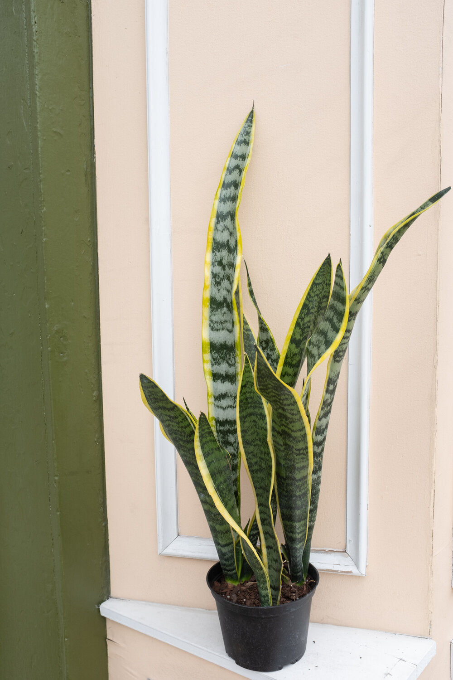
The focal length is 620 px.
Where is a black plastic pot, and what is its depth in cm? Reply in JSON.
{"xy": [263, 628], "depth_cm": 93.8}
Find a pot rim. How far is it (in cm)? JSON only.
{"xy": [260, 609], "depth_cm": 91.7}
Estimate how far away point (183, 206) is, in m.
1.158
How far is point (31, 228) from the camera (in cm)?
110.6
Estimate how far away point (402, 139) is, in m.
1.023
